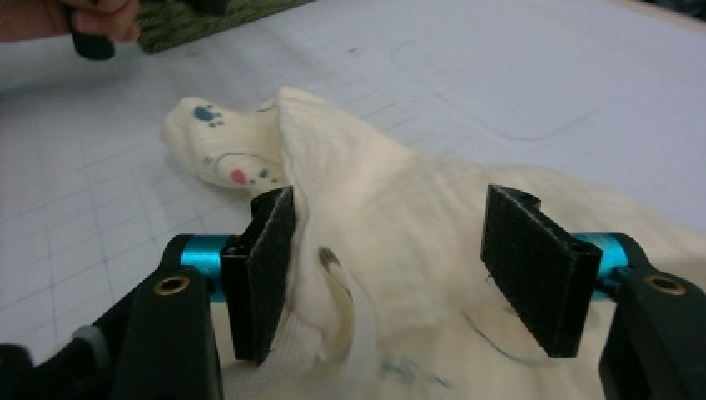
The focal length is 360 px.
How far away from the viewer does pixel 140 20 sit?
0.29 m

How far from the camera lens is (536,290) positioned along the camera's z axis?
0.08 meters

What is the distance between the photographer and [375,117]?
0.24m

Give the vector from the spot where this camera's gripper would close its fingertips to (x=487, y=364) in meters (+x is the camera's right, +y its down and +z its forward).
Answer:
(0.043, 0.057, 0.027)

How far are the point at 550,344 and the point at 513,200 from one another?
33 mm

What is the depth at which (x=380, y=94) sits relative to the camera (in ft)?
0.84

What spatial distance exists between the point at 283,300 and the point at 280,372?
0.04 meters

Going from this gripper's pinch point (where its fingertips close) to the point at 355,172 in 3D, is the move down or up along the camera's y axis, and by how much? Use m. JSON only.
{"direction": "up", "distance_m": 0.020}

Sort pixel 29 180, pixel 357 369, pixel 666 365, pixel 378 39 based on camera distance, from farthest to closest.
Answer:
pixel 378 39, pixel 29 180, pixel 357 369, pixel 666 365

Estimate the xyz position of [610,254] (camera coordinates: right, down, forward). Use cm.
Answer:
(5.2, 1.1, 7.2)

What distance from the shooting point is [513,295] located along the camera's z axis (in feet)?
0.29

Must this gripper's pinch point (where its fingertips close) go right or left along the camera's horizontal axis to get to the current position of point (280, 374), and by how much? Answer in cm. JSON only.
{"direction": "left", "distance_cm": 3.2}

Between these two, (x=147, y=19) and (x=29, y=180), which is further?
(x=147, y=19)

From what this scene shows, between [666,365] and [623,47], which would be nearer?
[666,365]

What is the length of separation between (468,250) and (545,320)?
8.7 centimetres

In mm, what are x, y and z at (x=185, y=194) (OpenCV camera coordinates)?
(-94, -3, 203)

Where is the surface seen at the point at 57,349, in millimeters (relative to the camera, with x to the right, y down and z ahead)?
(-121, 61, 147)

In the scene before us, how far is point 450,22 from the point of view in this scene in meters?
0.32

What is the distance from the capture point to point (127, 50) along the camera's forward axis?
1.036ft

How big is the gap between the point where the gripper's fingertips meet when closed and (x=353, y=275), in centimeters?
5.0

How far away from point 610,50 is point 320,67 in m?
0.23

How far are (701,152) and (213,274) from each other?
26.8 cm

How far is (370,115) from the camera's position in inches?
9.44

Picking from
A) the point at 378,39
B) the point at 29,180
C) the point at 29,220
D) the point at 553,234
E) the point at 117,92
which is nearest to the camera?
the point at 553,234

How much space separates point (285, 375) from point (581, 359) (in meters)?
0.11

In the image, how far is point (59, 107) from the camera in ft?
0.87

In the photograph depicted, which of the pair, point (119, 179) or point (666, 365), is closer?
point (666, 365)
